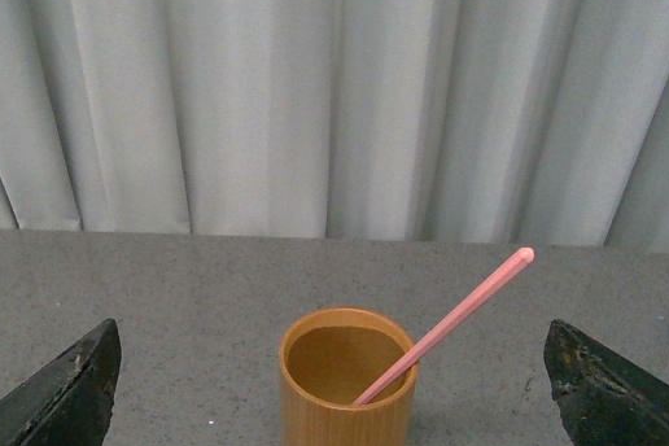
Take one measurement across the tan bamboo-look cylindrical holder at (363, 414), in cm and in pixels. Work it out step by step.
Actual size: about 7.2 cm
Opposite edges: (283, 414), (409, 414)
Apparent size = 409 - 283 = 126 px
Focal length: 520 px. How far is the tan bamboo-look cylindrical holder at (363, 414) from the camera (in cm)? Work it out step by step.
Distance from the camera = focal length * actual size / apparent size = 520 * 7.2 / 126 = 29.7 cm
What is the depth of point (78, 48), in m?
0.549
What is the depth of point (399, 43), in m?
0.534
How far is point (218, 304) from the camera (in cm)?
53.6
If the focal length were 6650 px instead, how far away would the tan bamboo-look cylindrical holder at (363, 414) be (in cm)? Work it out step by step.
Distance from the camera = focal length * actual size / apparent size = 6650 * 7.2 / 126 = 380.0 cm
